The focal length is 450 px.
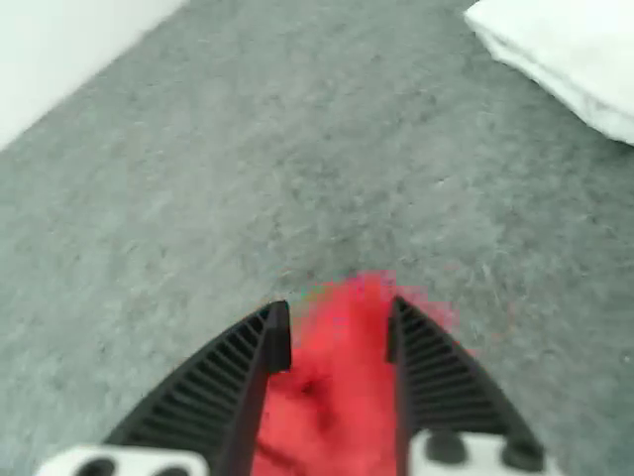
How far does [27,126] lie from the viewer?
407 mm

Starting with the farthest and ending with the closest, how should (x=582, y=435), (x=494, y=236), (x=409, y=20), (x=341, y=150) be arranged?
(x=409, y=20) > (x=341, y=150) > (x=494, y=236) > (x=582, y=435)

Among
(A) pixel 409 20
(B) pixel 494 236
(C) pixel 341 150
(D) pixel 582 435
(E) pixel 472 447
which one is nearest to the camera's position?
(E) pixel 472 447

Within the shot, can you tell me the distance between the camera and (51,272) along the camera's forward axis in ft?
1.123

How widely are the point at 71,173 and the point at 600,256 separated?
0.400m

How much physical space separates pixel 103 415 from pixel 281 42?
0.325 m

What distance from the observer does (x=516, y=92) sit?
0.336 metres

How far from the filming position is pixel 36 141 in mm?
398

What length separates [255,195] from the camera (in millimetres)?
340

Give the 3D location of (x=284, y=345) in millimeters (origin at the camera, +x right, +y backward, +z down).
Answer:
(-9, -124, 30)

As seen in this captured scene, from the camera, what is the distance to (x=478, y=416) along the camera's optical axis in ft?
0.277

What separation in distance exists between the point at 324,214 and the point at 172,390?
9.36 inches

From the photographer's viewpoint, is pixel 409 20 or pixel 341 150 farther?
pixel 409 20

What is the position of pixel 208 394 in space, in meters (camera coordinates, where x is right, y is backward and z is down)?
(-0.022, -0.092, 0.032)

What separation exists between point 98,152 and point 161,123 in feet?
0.193

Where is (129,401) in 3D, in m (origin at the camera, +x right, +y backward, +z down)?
(-0.122, -0.295, 0.107)

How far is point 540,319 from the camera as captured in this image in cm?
27.3

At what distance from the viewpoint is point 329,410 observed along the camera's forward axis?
254mm

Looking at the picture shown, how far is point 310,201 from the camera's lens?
1.081 feet

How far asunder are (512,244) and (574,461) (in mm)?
128

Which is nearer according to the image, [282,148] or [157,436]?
[157,436]

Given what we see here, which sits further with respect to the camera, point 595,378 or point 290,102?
point 290,102

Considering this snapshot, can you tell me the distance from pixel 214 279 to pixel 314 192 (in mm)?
96
